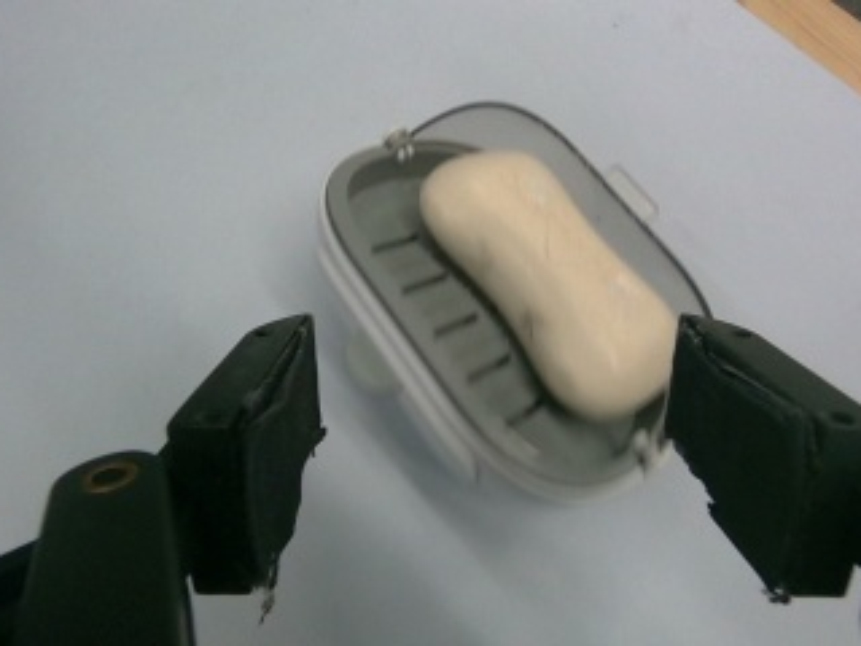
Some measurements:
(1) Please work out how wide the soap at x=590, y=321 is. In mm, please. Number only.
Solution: 40
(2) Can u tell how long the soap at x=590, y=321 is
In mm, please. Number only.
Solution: 95
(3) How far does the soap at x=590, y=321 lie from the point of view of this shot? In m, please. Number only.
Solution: 0.173
